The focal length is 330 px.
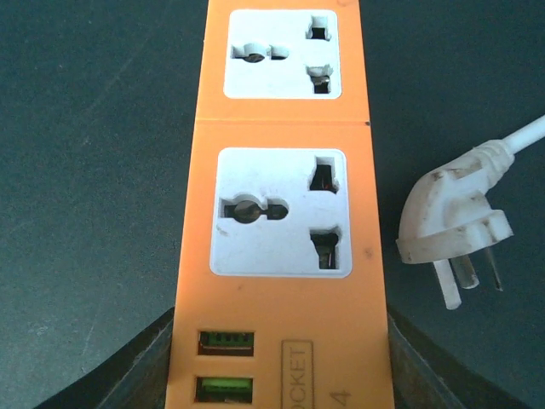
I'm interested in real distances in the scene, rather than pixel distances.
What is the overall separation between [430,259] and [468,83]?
0.077 m

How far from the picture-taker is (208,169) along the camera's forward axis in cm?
8.6

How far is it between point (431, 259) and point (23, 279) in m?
0.156

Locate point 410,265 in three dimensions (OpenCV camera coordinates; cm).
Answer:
(5.5, 2.3, 13.0)

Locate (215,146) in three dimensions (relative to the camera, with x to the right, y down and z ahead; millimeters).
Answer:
(-14, -16, 88)

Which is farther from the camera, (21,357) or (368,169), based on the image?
(21,357)

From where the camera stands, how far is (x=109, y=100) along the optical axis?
0.138 metres

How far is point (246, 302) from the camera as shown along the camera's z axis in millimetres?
75

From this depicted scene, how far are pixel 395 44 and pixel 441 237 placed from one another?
82 millimetres

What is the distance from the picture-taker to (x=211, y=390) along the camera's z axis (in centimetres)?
7.2

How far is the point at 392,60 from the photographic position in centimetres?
13.5

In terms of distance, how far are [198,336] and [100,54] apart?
0.416ft

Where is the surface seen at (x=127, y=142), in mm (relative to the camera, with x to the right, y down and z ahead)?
(-58, -26, 136)

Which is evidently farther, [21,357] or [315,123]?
[21,357]

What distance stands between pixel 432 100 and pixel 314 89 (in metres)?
0.064

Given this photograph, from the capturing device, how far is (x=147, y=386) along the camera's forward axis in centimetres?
6.4

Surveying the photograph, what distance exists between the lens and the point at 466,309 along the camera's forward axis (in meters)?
0.128

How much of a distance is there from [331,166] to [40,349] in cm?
13.5

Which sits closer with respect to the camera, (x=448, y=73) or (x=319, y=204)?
(x=319, y=204)

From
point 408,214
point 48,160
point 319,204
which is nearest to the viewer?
point 319,204

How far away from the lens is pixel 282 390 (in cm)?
7.0

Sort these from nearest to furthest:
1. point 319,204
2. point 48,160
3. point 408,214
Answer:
point 319,204, point 408,214, point 48,160

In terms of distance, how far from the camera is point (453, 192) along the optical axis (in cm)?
10.8
